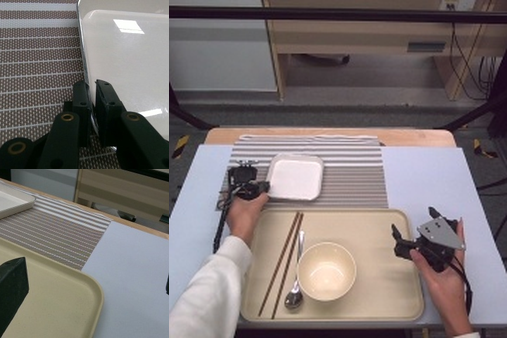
What is the depth value of the white square plate at (x=151, y=63)? Round it.
0.13 m
For this photo, is the point at (x=112, y=24) or the point at (x=48, y=119) closer to the camera?
the point at (x=48, y=119)
Which is farther out, the point at (x=31, y=132) or the point at (x=152, y=53)?
the point at (x=152, y=53)
Under 0.2 m from the camera, the point at (x=162, y=107)? (Y/N)
Y
